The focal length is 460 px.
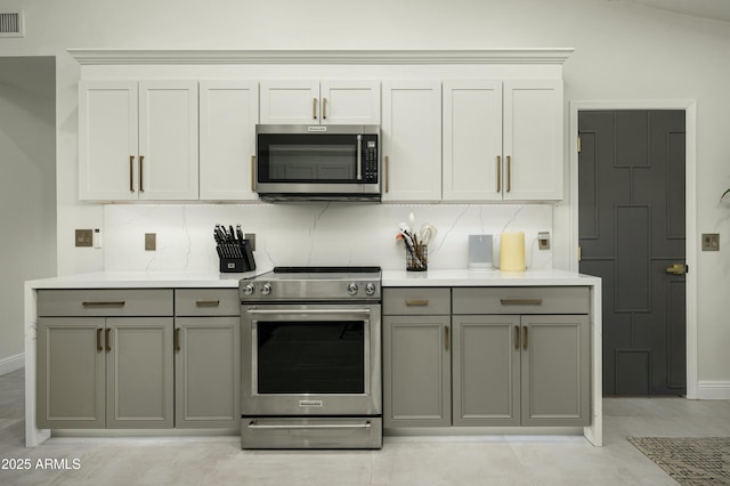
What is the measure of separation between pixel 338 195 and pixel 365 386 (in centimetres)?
115

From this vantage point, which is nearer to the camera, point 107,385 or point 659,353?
point 107,385

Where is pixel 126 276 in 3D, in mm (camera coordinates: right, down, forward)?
(-1493, 210, 2883)

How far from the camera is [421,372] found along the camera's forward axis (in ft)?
8.54

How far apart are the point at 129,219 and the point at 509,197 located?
2616mm

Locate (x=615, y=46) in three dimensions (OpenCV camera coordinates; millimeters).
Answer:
(1807, -1420, 3332)

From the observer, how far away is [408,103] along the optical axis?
2943 millimetres

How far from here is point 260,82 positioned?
2.93 meters

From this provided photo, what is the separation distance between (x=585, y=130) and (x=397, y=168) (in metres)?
1.46

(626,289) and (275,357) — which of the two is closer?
(275,357)

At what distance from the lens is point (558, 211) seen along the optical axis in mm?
3309

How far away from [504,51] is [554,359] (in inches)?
75.1

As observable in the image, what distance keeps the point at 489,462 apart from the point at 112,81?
3.18 m

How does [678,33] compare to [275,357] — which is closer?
[275,357]

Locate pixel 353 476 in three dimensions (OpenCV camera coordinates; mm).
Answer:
(-59, 1142, 2260)

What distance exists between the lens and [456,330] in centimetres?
261

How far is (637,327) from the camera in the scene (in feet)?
11.0

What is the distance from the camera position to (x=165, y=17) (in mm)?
3316

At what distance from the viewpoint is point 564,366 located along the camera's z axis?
2607 millimetres

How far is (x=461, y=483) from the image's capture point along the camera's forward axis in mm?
2199

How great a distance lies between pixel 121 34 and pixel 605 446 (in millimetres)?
4119
